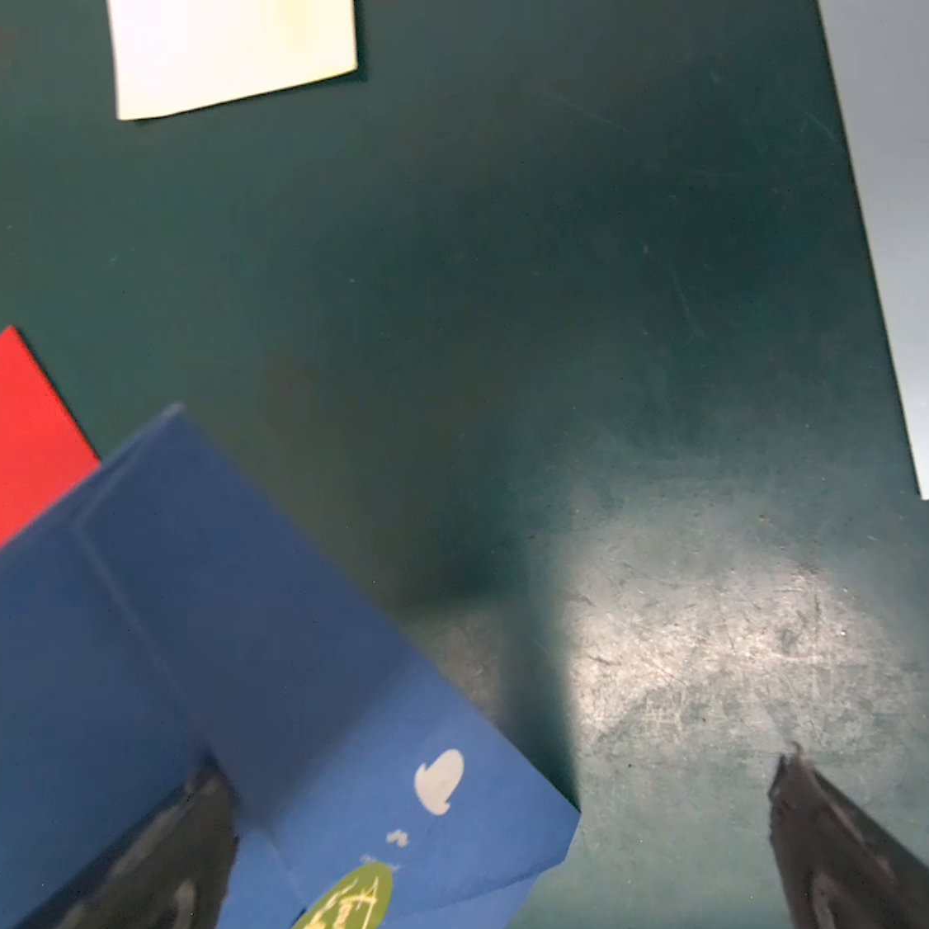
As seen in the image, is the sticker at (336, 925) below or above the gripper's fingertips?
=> Below
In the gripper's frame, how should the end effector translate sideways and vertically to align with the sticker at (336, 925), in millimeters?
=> Left by 37 mm, down by 55 mm
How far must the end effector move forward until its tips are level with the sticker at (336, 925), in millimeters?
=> 10 mm
